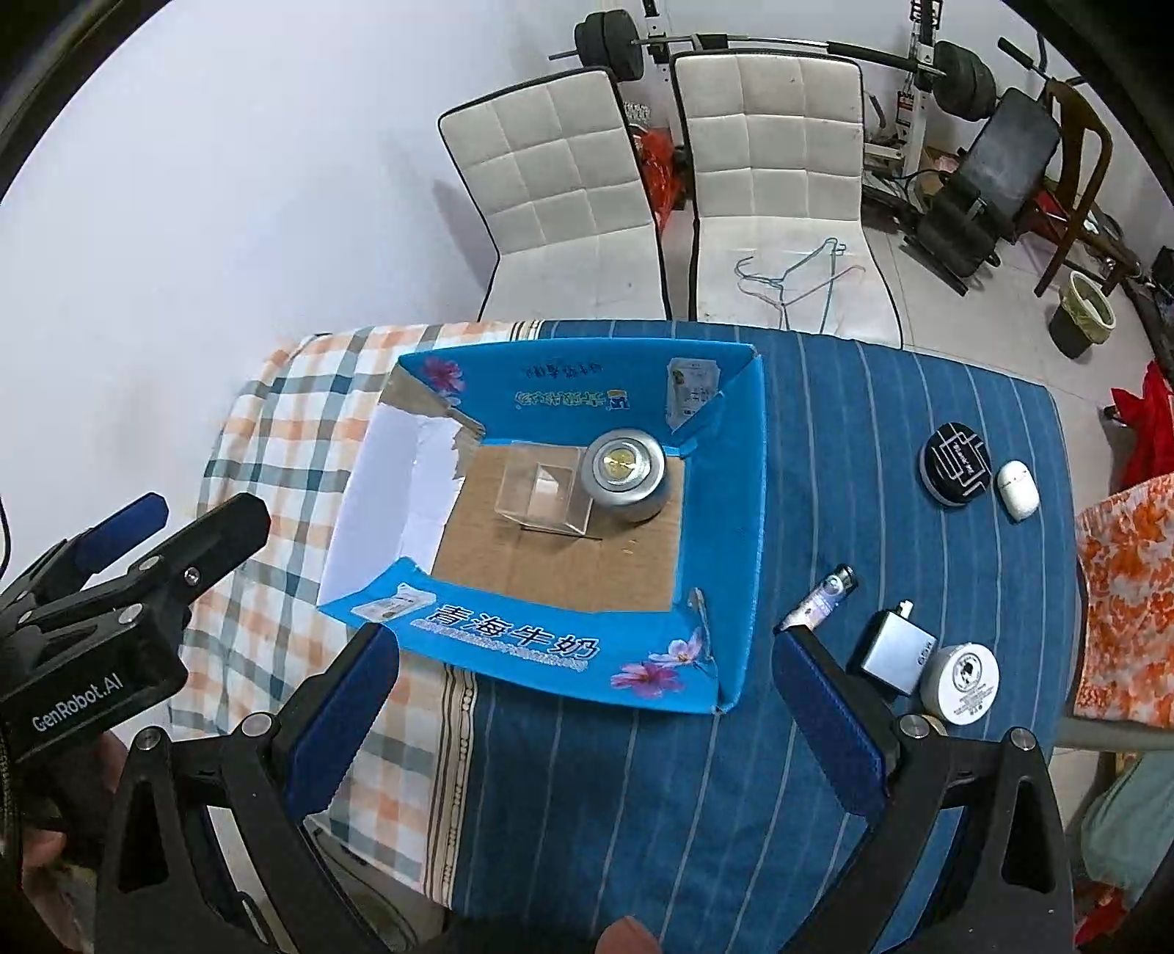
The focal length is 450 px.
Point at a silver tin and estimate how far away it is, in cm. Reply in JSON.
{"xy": [621, 472], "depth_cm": 34.9}
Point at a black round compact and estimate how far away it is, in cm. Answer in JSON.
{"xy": [955, 461], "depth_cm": 29.9}
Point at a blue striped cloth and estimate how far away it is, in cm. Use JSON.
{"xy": [711, 829], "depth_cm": 29.5}
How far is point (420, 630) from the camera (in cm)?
32.8
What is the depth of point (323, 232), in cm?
67.3
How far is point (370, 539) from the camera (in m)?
0.393
